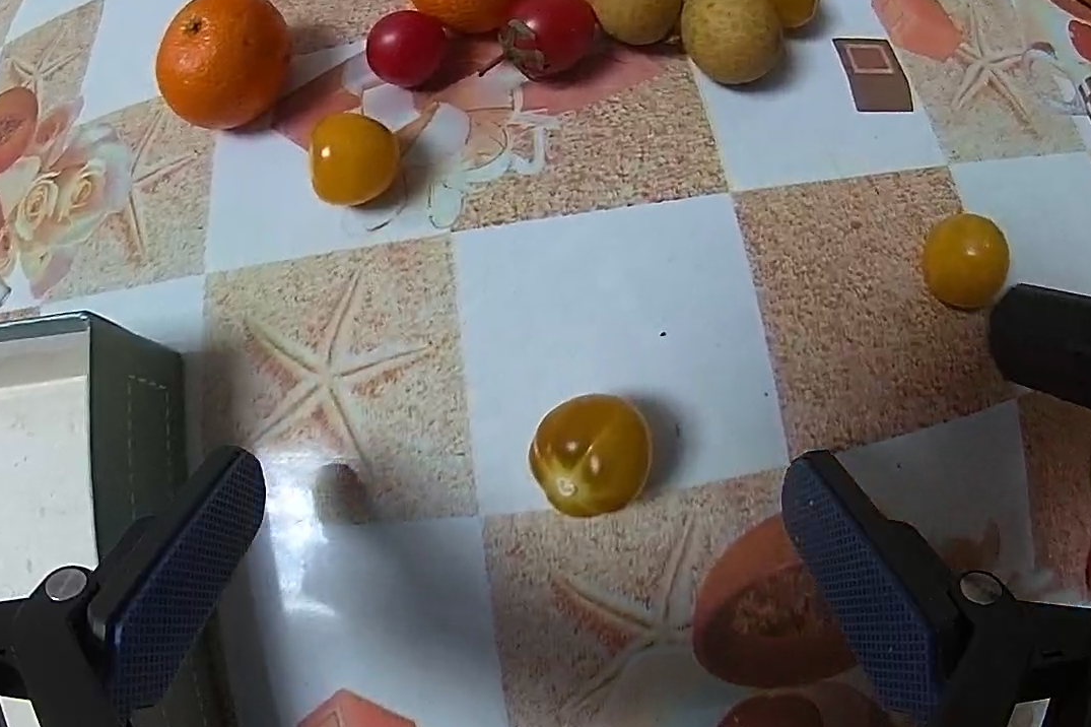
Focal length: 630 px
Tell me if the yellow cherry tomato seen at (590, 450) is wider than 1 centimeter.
Yes.

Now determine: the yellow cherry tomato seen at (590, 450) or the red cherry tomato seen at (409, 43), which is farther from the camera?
It would be the red cherry tomato.

